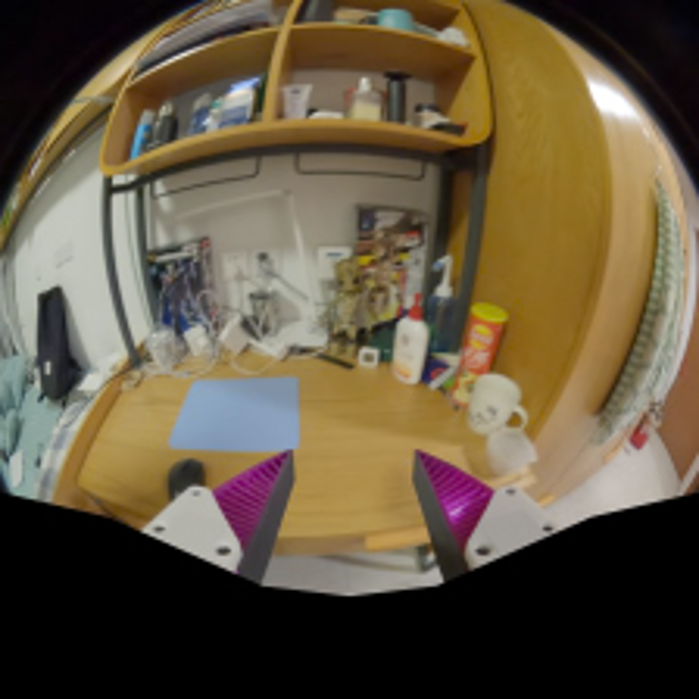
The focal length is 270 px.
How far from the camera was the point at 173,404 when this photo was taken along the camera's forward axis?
521 mm

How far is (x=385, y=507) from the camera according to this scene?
36.1 cm

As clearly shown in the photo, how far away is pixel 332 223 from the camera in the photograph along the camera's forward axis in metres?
0.702

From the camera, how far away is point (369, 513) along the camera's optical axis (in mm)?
352

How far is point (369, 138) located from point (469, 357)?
49.3 cm

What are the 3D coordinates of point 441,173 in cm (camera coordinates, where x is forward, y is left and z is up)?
(62.6, -26.0, 49.8)

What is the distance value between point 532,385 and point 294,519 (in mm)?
464

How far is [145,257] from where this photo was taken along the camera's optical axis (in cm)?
59.7

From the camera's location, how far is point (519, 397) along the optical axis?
448mm

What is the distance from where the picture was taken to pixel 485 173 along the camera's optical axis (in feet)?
1.500

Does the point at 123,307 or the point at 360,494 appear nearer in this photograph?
the point at 360,494

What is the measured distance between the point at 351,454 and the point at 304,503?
0.409 ft

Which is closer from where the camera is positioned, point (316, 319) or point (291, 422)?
point (291, 422)

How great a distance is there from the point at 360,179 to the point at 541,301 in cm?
54.9

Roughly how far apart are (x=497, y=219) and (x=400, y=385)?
17.10 inches

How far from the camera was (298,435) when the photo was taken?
1.580 feet

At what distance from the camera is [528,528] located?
6.2 centimetres

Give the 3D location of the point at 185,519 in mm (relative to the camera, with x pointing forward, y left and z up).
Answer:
(71, 61, -64)

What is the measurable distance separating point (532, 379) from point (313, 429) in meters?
0.424

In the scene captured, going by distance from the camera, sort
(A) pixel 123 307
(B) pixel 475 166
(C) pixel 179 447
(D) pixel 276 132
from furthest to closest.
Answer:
(A) pixel 123 307
(B) pixel 475 166
(C) pixel 179 447
(D) pixel 276 132

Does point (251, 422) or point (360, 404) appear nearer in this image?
point (251, 422)

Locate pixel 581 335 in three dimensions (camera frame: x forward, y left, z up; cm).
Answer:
(29.7, -35.1, 2.0)

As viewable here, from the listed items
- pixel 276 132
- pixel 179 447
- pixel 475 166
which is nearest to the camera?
pixel 276 132
